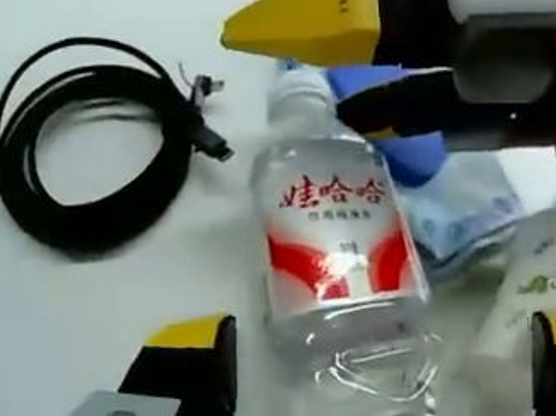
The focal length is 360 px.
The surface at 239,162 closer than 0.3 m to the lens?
yes
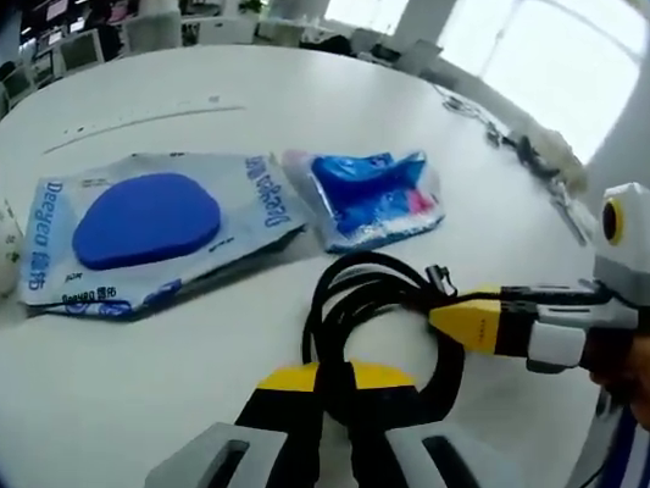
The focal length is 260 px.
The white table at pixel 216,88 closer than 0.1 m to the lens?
no
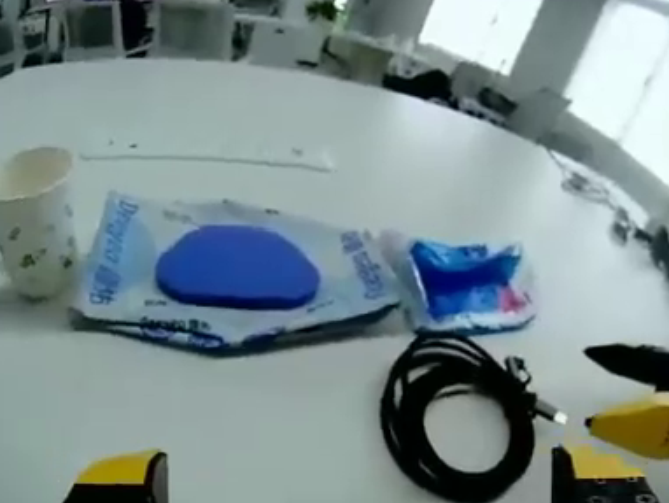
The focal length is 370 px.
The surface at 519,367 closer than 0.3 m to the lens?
yes
